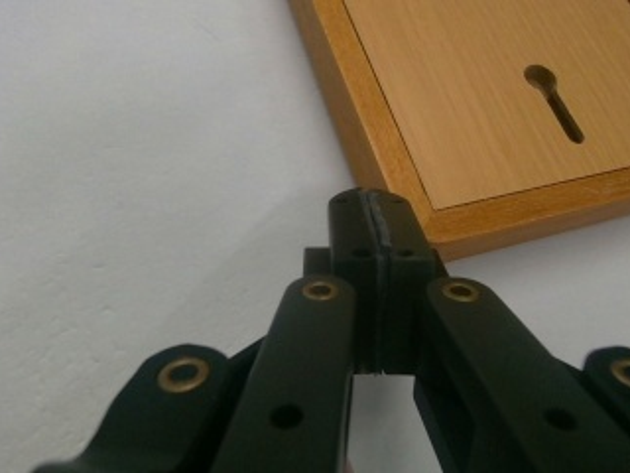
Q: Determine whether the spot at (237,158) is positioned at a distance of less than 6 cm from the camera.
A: No.
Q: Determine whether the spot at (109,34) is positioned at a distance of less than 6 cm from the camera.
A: No.
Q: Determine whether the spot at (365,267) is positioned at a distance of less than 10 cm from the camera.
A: Yes.
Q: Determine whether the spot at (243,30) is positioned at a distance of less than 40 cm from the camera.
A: Yes.
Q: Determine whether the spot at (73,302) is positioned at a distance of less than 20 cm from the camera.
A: Yes.
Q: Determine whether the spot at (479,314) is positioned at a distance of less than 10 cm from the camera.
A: Yes.
